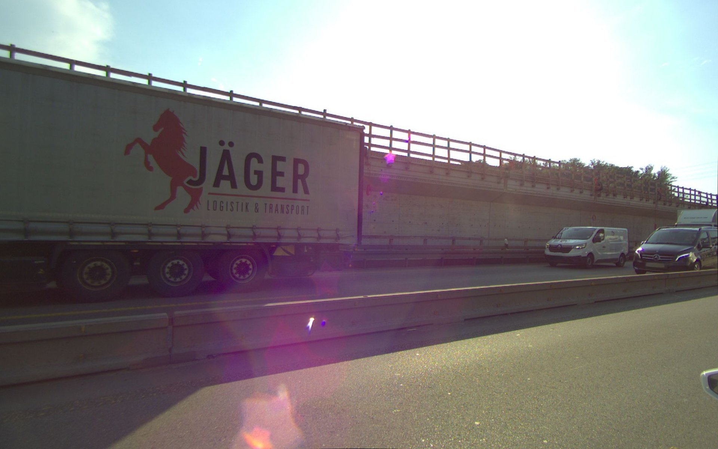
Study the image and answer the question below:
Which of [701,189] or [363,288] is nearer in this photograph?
[363,288]

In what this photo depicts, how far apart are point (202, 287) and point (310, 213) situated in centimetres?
289

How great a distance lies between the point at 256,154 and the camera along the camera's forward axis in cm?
817

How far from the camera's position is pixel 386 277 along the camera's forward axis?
419 inches

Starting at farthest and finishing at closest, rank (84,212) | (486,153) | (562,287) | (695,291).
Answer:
(486,153), (695,291), (562,287), (84,212)

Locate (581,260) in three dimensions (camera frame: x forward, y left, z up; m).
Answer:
(16.88, -10.07, -1.46)

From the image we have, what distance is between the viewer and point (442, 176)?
772 inches

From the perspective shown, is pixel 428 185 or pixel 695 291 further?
pixel 428 185

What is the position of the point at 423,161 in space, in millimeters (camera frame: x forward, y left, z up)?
(18881, -3182, 3212)

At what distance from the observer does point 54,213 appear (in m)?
6.41

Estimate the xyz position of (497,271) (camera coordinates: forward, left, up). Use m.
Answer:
(13.25, -4.88, -1.52)

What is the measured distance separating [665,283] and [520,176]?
1344 centimetres

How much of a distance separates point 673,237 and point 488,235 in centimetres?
799

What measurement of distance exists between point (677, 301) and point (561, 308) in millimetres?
3238

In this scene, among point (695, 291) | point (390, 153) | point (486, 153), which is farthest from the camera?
point (486, 153)

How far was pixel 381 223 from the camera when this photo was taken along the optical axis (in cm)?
1884

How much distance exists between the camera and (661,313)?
6.80 metres

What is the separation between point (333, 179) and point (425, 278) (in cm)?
391

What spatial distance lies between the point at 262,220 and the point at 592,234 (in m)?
15.7

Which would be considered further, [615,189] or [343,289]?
[615,189]

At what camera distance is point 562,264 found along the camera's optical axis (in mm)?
16911

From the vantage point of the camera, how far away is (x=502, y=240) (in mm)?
21613

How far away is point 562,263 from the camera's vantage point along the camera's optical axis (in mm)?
17682
